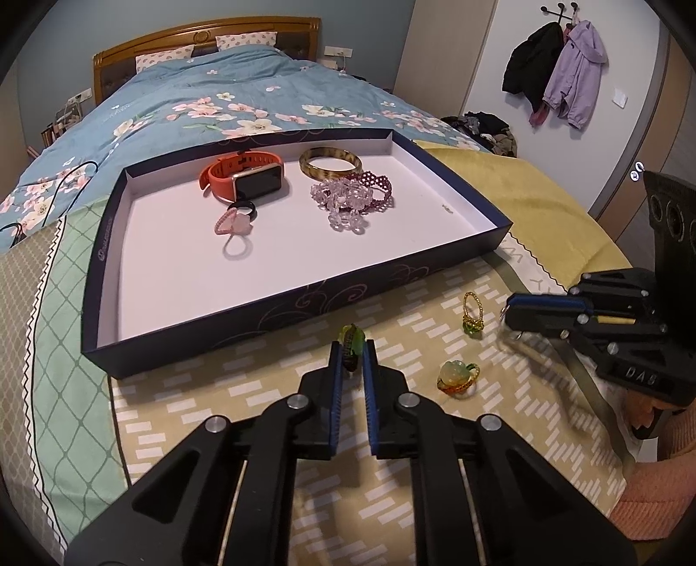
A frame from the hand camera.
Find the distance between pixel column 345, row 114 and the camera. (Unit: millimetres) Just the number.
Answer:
706
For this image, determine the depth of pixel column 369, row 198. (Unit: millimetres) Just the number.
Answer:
214
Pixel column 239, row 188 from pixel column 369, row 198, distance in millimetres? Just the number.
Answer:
104
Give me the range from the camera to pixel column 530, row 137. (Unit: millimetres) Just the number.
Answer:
1240
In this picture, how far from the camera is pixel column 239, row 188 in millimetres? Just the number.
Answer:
183
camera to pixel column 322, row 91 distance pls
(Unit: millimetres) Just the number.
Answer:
880
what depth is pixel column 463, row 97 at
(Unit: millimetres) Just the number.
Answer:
1561
